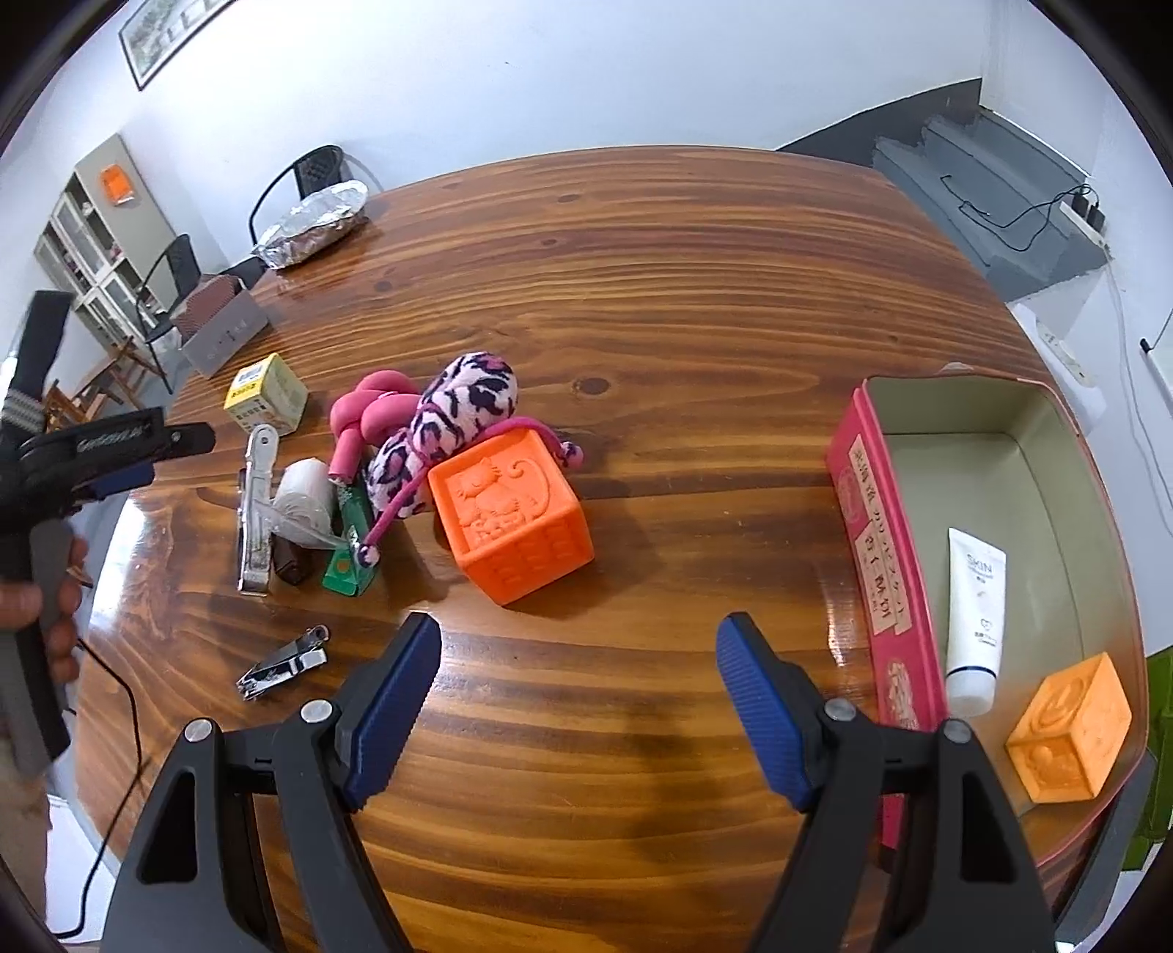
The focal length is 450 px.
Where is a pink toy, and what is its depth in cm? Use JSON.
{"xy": [367, 418], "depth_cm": 21.7}
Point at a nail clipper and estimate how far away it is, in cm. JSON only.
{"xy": [283, 664], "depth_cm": 19.9}
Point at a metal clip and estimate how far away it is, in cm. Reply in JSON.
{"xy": [257, 506], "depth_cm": 21.1}
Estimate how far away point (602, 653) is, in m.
0.19
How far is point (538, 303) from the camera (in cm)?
32.4
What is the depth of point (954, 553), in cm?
17.5
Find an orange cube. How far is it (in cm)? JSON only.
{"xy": [514, 514], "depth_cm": 17.4}
